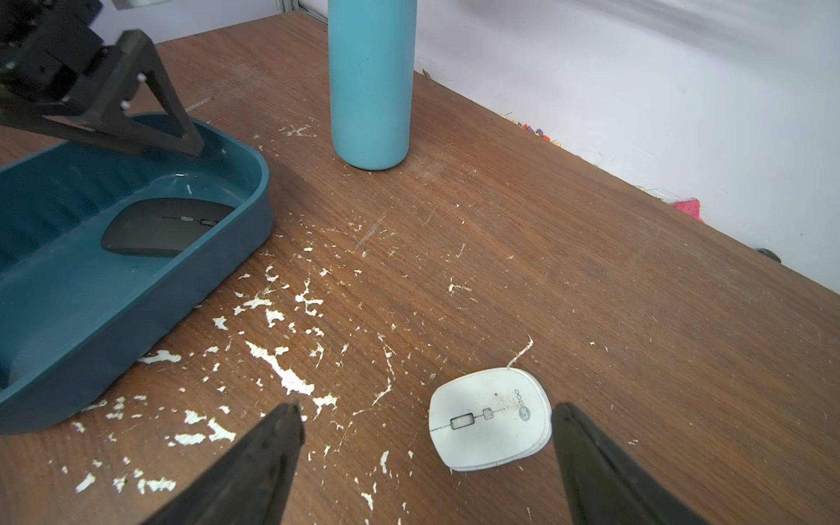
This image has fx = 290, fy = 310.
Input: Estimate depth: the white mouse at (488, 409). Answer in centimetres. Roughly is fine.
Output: 22
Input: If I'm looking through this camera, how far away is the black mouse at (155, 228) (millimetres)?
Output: 253
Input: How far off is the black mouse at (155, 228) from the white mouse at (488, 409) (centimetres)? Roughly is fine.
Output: 31
